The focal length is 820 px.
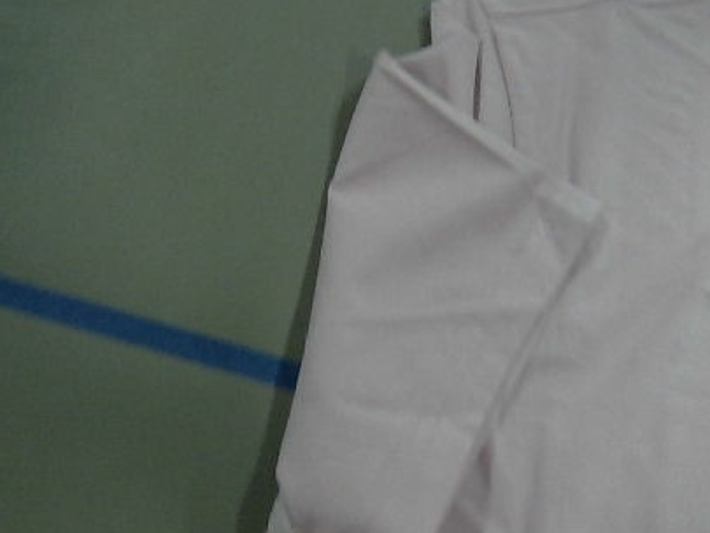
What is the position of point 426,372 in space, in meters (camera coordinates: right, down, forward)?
(0.025, 0.037, 0.284)

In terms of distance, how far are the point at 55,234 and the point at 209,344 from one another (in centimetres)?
6.8

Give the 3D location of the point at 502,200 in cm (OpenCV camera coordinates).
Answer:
(5.8, -2.6, 31.9)

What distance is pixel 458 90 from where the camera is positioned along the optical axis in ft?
1.116

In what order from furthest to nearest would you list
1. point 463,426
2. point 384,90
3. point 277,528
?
1. point 384,90
2. point 463,426
3. point 277,528

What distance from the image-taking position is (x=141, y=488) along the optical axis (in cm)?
26.1

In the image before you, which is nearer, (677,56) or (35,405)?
(35,405)

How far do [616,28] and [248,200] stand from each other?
188mm

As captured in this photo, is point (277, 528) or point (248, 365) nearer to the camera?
point (277, 528)

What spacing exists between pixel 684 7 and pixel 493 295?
184 mm

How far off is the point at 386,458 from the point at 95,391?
0.099 metres

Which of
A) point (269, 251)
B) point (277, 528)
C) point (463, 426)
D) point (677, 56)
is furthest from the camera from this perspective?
point (677, 56)

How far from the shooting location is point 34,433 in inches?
10.35

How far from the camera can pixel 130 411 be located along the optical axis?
0.270 meters

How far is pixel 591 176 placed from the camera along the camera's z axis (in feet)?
1.094

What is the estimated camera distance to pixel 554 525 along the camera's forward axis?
0.269 metres

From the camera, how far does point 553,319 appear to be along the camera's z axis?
30.6 cm

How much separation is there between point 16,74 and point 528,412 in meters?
0.229

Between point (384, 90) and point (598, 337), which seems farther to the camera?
point (384, 90)

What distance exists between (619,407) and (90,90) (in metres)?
0.232

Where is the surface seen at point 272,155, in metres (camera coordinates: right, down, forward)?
(-0.032, -0.043, 0.317)

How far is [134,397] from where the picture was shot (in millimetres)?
272

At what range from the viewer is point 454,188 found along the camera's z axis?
1.033 ft
